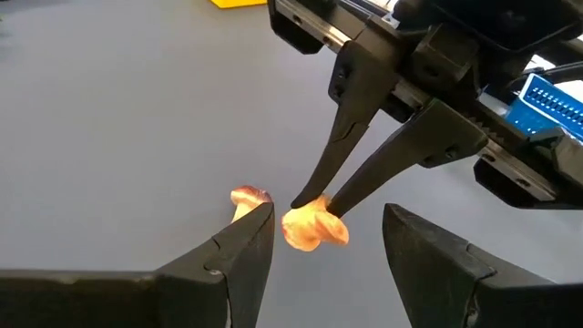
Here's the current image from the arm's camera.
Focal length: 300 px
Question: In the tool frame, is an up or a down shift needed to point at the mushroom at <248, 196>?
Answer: down

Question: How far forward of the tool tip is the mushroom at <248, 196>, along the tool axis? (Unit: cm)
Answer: 8cm

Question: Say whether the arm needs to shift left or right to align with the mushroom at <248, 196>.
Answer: left

